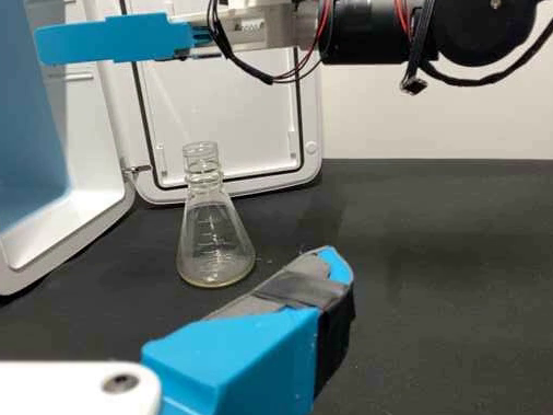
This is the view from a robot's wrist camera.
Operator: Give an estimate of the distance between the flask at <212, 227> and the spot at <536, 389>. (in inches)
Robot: 11.2
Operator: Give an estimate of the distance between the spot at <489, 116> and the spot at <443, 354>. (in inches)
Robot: 20.0
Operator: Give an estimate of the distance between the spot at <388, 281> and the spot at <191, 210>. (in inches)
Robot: 7.8
